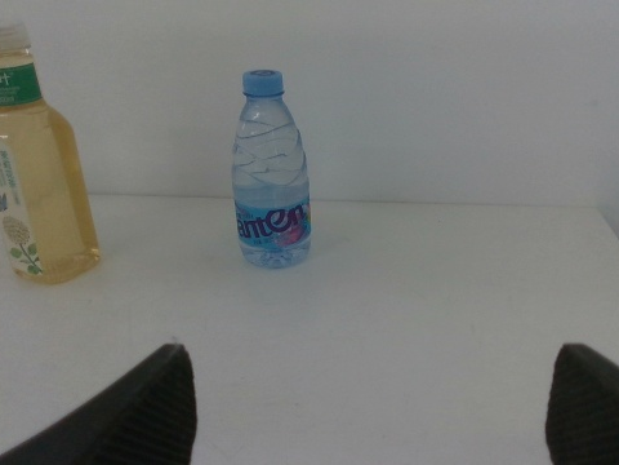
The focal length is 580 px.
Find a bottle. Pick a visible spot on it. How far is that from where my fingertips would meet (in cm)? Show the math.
Where the fingertips would meet: at (369, 392), depth ≈ 11.9 cm
Bottle: at (271, 186), depth ≈ 48.4 cm
Forward = object depth - fingertip depth = 48.4 - 11.9 = 36.5 cm
Right of the fingertips ≈ -5.9 cm
Down from the fingertips ≈ -7.3 cm
Straight-line distance = √(forward² + right² + down²) = √(36.5² + (-5.9)² + (-7.3)²) = 37.7 cm
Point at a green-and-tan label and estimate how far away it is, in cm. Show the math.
Pixel: (8, 84)
Edge pixels: (7, 69), (10, 105)
Size in the image = √((10 - 7)² + (105 - 69)²) = 36 px
Physical size ≈ 2.6 cm
Distance = focal length · physical size / size in the image = 580 · 2.6 / 36 = 41.9 cm
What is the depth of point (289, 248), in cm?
51.0
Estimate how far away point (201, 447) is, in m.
0.33
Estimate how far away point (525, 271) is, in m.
0.51
